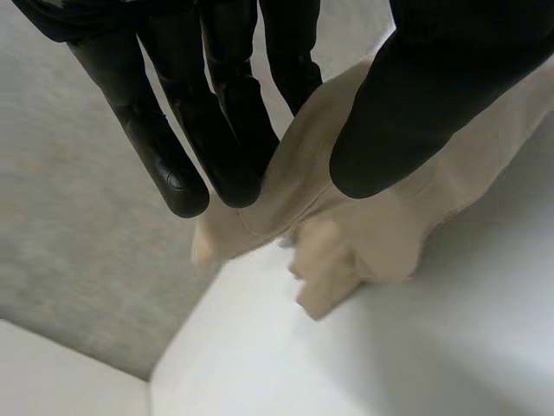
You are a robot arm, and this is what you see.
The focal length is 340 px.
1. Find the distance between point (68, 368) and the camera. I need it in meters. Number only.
0.623
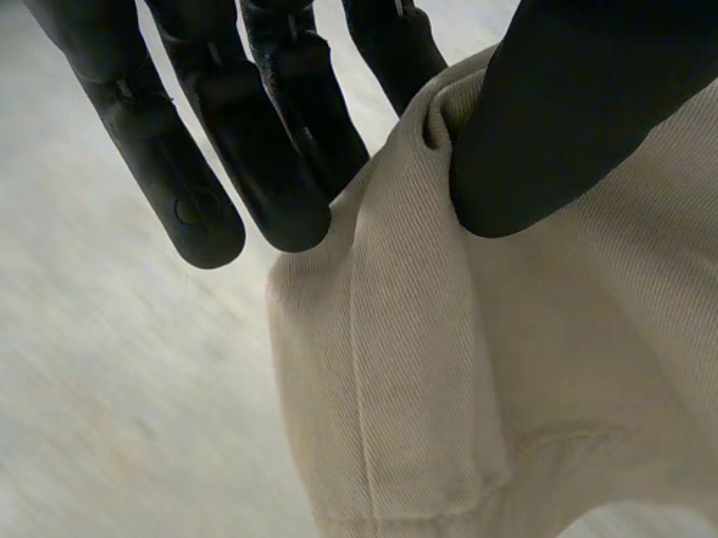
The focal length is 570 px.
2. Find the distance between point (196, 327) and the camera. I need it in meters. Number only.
0.613
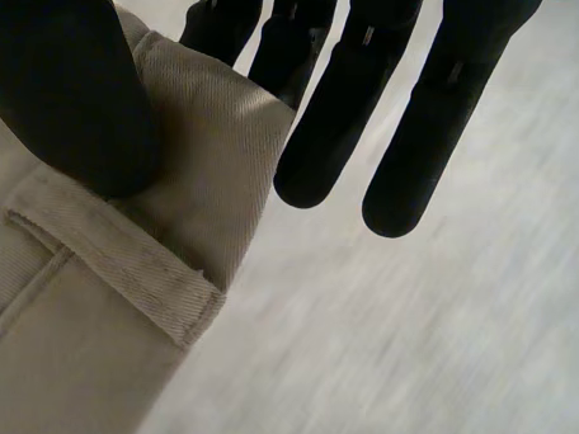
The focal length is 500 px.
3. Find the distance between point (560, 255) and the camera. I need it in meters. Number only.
0.625
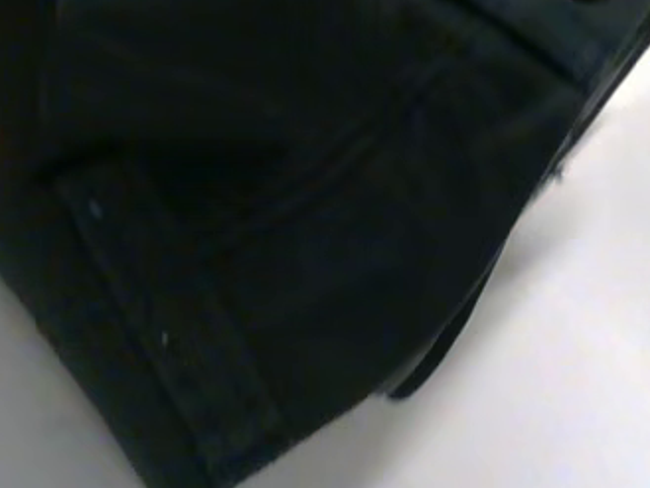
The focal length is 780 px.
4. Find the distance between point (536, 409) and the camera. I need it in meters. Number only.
0.189
